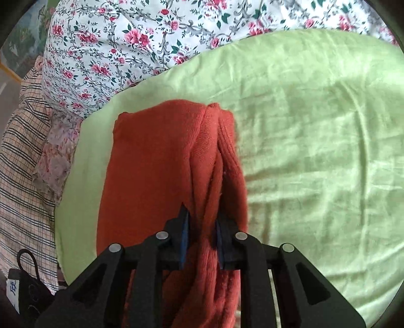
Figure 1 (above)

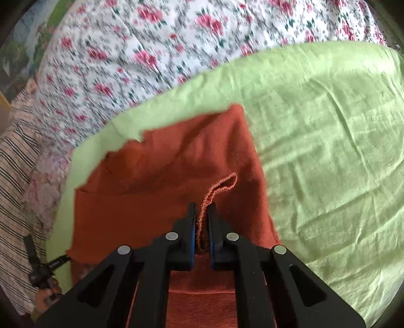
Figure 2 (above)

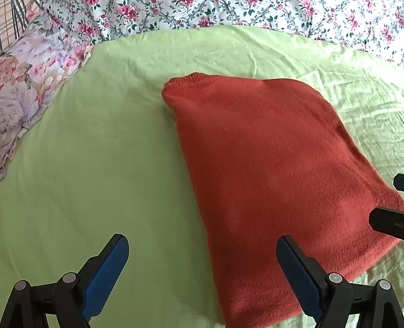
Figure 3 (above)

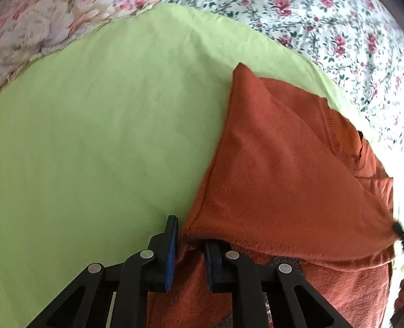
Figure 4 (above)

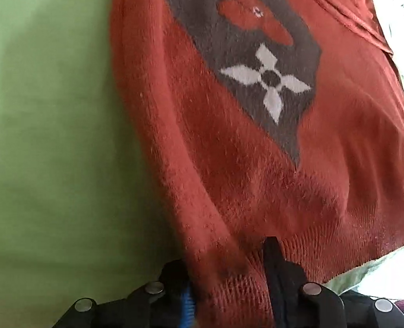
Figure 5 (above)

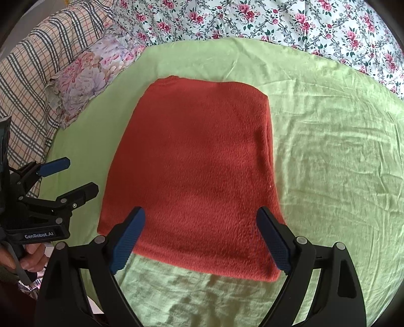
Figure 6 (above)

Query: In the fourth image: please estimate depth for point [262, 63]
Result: Around 9.6 inches.
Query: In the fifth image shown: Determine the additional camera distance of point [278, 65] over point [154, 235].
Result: Around 2.1 inches.
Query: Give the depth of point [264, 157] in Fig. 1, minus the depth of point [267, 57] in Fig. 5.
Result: -1.0 inches.
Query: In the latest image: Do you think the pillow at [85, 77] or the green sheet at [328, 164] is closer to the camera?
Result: The green sheet.
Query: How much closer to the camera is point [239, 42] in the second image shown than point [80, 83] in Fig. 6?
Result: 7.0 inches.
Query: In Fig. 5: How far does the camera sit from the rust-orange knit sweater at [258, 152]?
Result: Around 5.2 inches.
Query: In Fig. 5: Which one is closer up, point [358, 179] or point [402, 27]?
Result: Point [358, 179].
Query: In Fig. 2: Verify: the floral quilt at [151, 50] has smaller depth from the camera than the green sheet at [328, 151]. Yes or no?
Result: No.
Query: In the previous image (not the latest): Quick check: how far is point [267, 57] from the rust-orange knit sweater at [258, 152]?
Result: Around 2.8 inches.
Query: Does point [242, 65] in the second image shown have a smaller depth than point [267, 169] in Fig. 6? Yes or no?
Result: No.
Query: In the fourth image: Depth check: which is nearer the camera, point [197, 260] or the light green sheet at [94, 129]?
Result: Point [197, 260].
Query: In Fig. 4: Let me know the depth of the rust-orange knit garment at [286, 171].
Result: Around 5.9 inches.
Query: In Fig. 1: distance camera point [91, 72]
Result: Around 10.2 inches.
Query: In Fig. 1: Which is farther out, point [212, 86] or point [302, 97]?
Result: Point [212, 86].
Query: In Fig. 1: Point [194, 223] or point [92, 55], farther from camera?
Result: Point [92, 55].
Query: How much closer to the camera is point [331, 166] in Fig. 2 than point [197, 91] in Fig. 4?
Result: 3.0 inches.
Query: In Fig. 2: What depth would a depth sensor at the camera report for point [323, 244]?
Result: Around 3.6 inches.
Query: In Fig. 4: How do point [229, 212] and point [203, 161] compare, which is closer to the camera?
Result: Point [229, 212].
